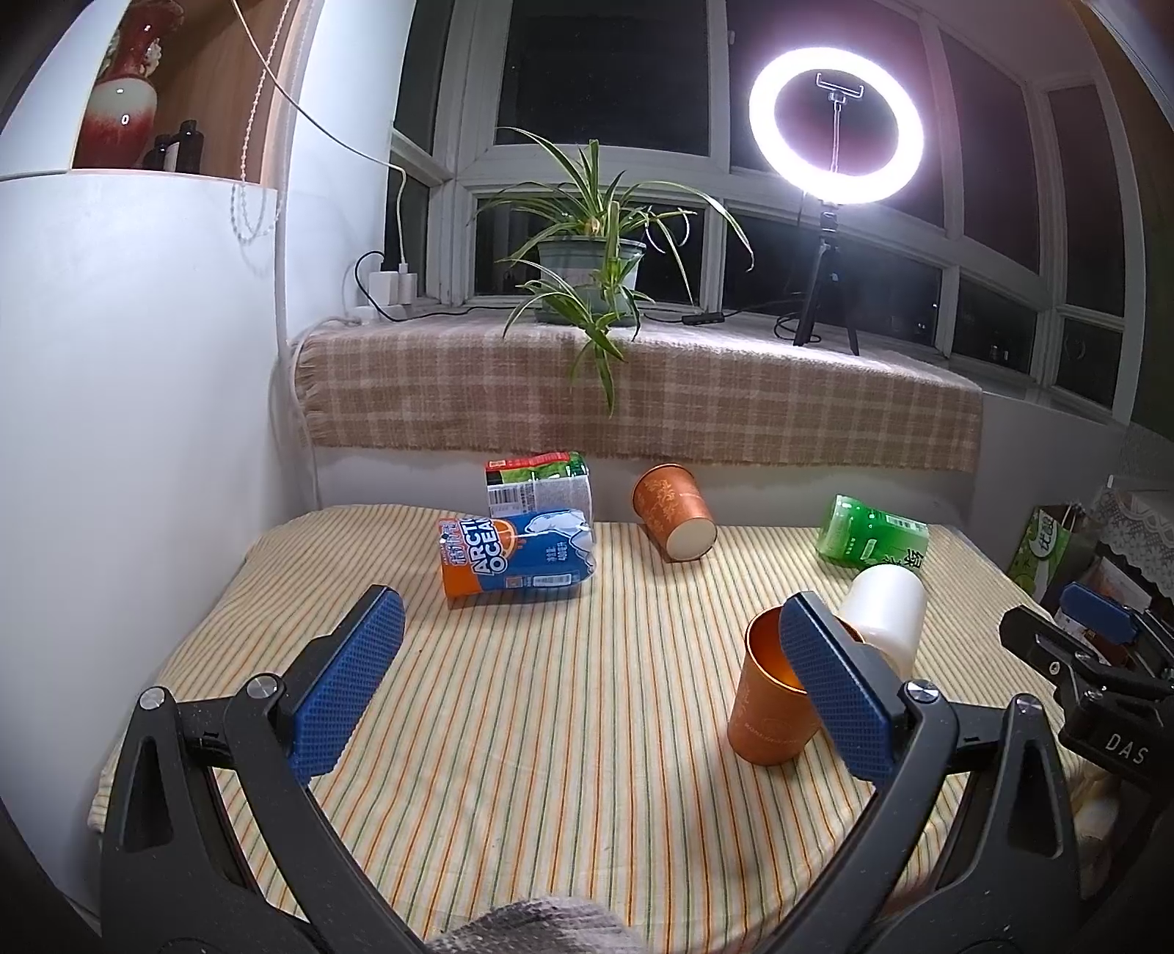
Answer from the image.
In standard image coordinates, where y grows downward, which of the plant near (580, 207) or the orange metal cup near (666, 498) has the larger y value?

The orange metal cup.

If you cropped rows off the bottom of the photo one at a time, which of the plant or the orange metal cup would disappear first?

The orange metal cup.

